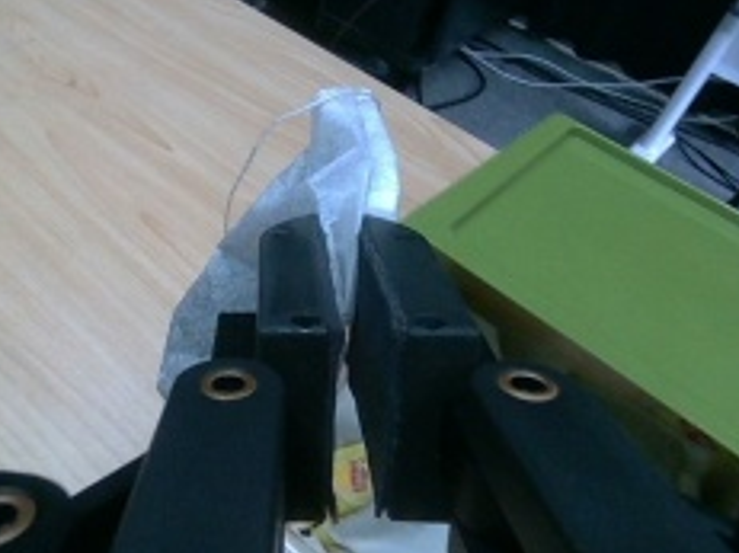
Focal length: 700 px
Which is nearer in depth, the green-lidded box at pixel (663, 286) or point (318, 327)? Format: JSON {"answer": "point (318, 327)"}
Between point (231, 388) and the green-lidded box at pixel (663, 286), how far is it? [inches] Format: JSON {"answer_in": 7.9}
Estimate the distance from the camera to point (577, 17). [inches] Format: JSON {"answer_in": 84.5}
I'm wondering how far point (577, 17) is from point (654, 119). [inches] Format: JSON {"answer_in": 15.9}
Give the depth of point (231, 388) relative to the camera. [inches] Format: JSON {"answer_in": 2.9}
What distance separates point (468, 148) from point (523, 321)? [inches] Format: JSON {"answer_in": 12.7}
Depth reading at point (654, 119)? [inches] Format: JSON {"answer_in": 78.7}
